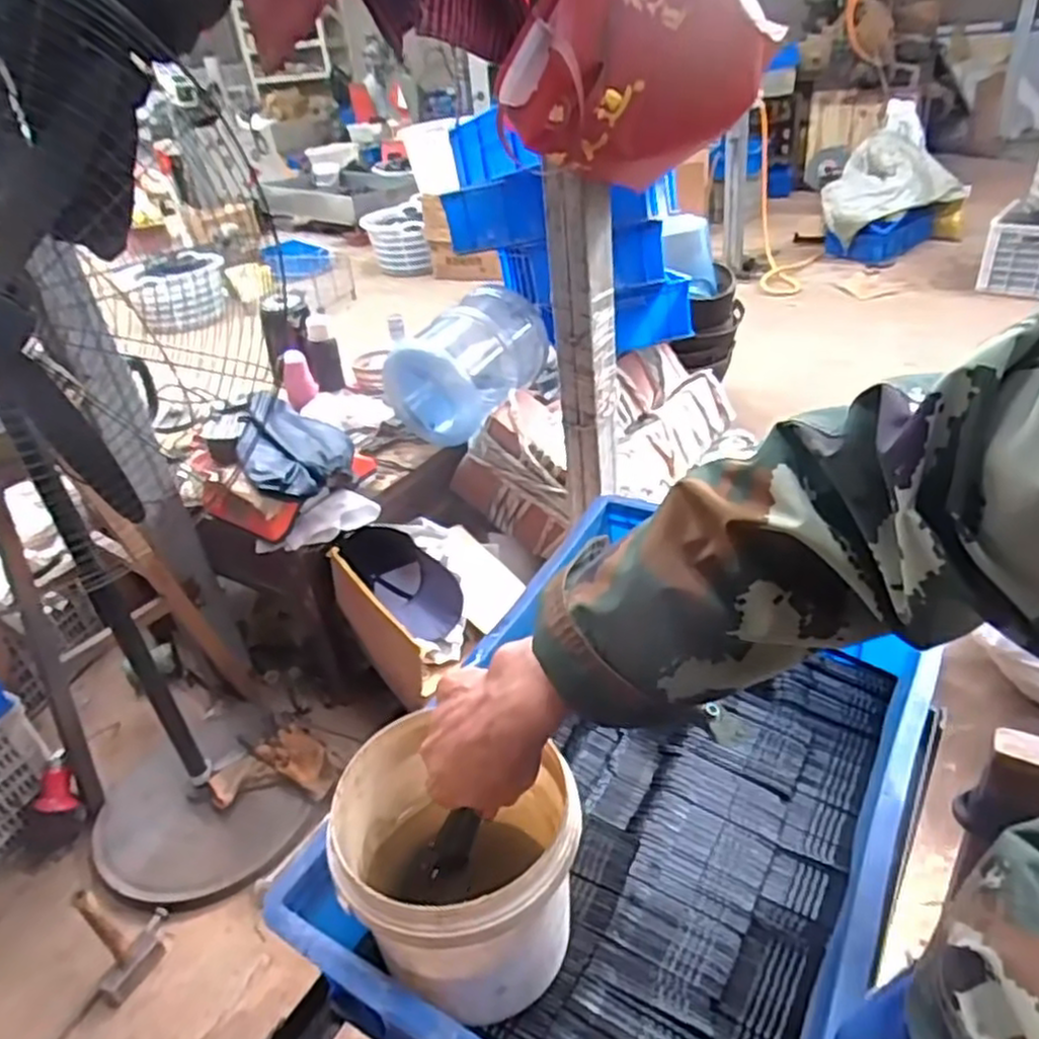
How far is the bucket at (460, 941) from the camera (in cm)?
50.3
